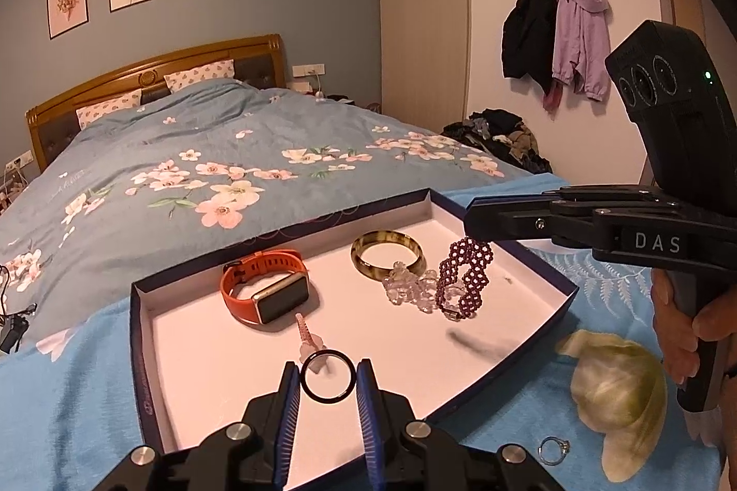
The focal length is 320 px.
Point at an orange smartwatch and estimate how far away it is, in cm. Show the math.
Pixel: (280, 297)
Opposite edges: (225, 302), (307, 270)
Apparent size = sqrt((307 - 225)^2 + (302 - 270)^2) = 88 px
True size: about 6.2 cm
Distance from the camera = focal length * true size / apparent size = 320 * 6.2 / 88 = 22.5 cm
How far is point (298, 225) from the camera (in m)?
0.265
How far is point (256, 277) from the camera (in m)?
0.259
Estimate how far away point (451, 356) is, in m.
0.195
